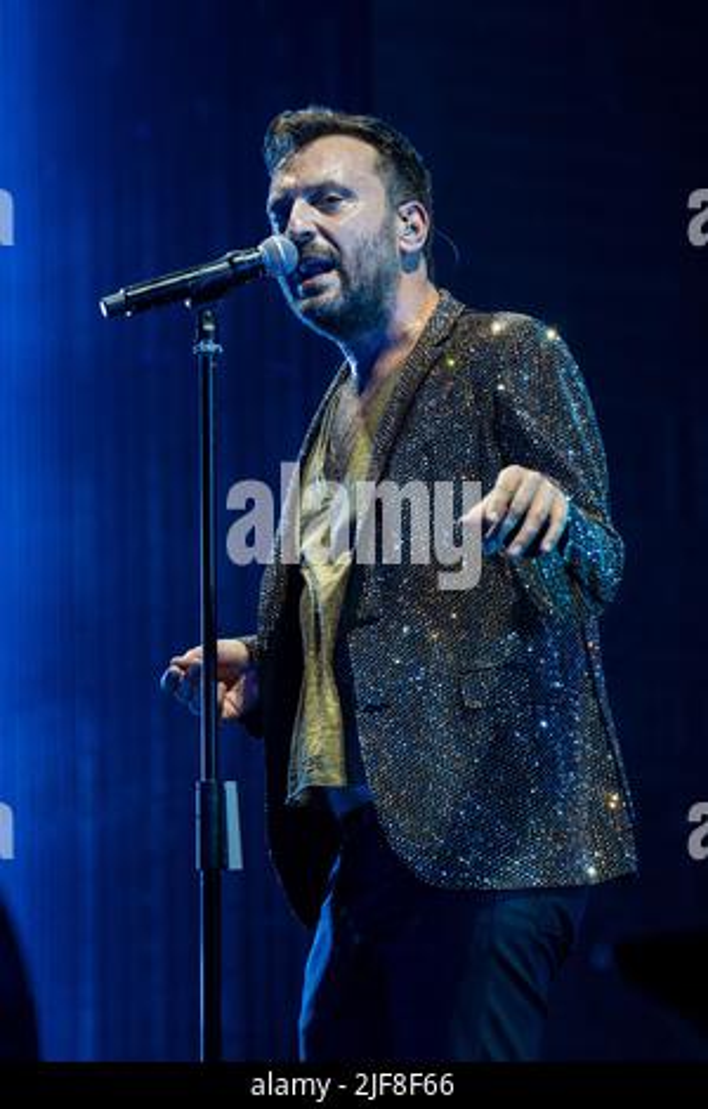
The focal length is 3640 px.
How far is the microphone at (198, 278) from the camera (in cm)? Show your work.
Opposite edges: (102, 316), (296, 251)
Actual span parallel to the image plane ≈ 26.4 cm
Apparent span = sqrt((296 - 102)^2 + (316 - 251)^2) = 205 px
Distance from the camera = focal length * actual span / apparent span = 3640 * 26.4 / 205 = 468.8 cm
